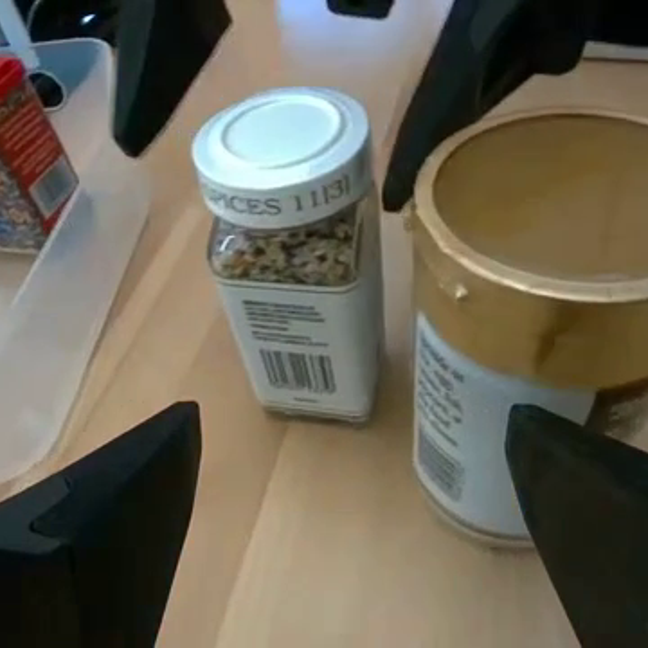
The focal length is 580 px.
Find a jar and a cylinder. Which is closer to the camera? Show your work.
Jar: pixel (290, 252), depth ≈ 14.6 cm
Cylinder: pixel (571, 308), depth ≈ 9.4 cm
Compare the depths: 9.4 < 14.6
Answer: cylinder
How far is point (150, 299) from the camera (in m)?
0.267
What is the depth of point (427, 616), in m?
0.165
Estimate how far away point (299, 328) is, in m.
0.168
